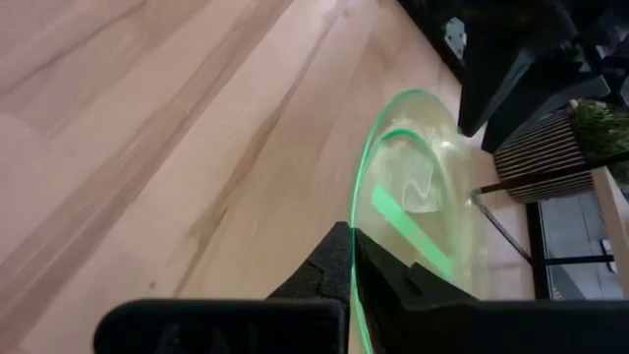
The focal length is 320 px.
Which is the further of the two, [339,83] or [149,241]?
[339,83]

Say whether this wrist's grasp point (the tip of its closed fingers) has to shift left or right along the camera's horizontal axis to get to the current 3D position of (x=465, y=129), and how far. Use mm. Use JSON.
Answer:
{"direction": "right", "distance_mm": 84}

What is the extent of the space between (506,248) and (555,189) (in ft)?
0.44

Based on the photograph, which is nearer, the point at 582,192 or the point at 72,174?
the point at 72,174

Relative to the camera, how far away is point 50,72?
161 millimetres

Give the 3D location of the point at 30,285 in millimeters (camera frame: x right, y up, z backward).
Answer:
(-120, -45, -133)

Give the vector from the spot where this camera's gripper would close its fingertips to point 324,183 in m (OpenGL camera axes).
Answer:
(-0.005, 0.015, -0.156)

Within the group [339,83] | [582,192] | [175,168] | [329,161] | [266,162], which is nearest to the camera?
[175,168]

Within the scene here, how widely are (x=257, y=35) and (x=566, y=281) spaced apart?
22.05 inches

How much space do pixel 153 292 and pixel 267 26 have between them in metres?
0.23

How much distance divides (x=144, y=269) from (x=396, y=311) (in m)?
0.14

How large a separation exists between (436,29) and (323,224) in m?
0.41

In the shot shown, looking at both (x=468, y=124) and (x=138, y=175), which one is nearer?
(x=138, y=175)

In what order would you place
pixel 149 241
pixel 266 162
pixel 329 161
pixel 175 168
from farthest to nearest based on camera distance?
pixel 329 161 > pixel 266 162 > pixel 175 168 > pixel 149 241

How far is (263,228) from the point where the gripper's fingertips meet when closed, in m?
0.12

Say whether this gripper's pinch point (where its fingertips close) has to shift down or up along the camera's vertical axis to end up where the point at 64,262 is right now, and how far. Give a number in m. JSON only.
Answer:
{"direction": "down", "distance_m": 0.019}

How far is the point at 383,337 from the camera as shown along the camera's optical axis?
0.07m

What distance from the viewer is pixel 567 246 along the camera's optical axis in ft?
1.74

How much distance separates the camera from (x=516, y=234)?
1.671 feet

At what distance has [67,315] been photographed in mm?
137

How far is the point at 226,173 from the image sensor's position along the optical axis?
0.684 feet

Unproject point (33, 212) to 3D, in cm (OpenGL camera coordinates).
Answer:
(-12.6, -1.5, -14.0)

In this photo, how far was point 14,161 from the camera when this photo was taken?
142mm

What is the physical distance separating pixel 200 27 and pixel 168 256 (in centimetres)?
16.4

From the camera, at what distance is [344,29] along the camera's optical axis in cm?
36.0

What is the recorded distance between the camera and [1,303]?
0.414ft

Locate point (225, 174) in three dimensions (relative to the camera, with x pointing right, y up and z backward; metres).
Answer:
(-0.060, 0.003, -0.208)
